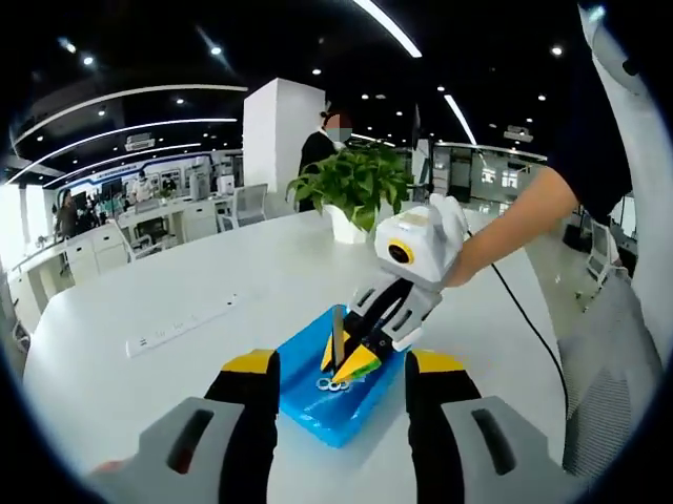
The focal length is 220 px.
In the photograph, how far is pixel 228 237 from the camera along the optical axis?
853mm

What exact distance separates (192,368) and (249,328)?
0.123 m

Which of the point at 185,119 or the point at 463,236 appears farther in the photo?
the point at 185,119

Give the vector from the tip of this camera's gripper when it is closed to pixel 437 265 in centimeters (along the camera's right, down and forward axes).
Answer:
(8.0, -4.9, 6.2)

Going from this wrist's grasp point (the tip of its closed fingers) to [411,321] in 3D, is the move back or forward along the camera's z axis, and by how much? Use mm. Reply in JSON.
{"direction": "forward", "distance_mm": 77}

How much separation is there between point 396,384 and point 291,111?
3.563m

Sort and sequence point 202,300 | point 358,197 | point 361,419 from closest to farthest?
1. point 361,419
2. point 202,300
3. point 358,197

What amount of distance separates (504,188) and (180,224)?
6.645 meters

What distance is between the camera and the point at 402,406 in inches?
7.82

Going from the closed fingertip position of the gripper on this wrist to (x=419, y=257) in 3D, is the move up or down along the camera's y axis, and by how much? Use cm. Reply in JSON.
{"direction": "up", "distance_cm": 5.5}

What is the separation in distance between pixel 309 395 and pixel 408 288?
168 millimetres

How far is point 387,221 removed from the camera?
0.642 ft

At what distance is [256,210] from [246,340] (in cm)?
245.5

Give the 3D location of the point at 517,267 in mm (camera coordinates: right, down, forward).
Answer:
(536, 42, 513)

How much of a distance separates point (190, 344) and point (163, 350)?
0.180 ft

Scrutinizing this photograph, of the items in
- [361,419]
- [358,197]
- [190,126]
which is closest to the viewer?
[361,419]

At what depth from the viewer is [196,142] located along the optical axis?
4.393m

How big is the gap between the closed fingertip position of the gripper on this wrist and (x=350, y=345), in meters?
0.095

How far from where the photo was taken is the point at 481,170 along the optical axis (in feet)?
14.967

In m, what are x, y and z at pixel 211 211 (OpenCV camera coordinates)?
(-1.496, -0.488, 2.245)

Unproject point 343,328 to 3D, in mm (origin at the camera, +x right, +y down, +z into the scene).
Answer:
(3, 76, 216)

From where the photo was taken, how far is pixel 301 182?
26.29 inches

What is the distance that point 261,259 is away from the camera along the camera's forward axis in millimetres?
612

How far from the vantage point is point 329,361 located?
0.640 feet

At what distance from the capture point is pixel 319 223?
3.416 feet

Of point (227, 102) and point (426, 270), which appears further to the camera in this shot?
point (227, 102)

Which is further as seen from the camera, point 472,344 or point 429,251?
point 472,344
